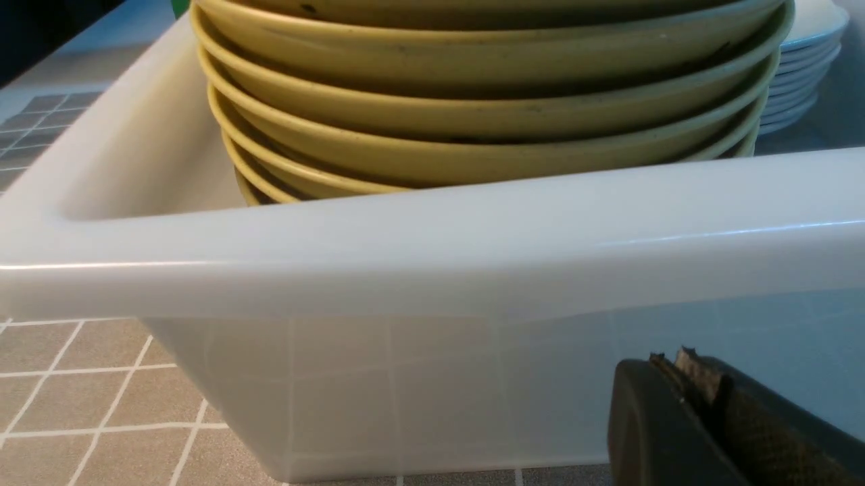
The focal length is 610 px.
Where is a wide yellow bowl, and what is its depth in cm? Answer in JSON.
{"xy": [478, 65], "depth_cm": 14.5}
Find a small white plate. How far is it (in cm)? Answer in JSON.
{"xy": [821, 21], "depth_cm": 35.4}
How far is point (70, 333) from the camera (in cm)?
34.8
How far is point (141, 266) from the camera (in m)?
0.131
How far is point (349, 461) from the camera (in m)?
0.227
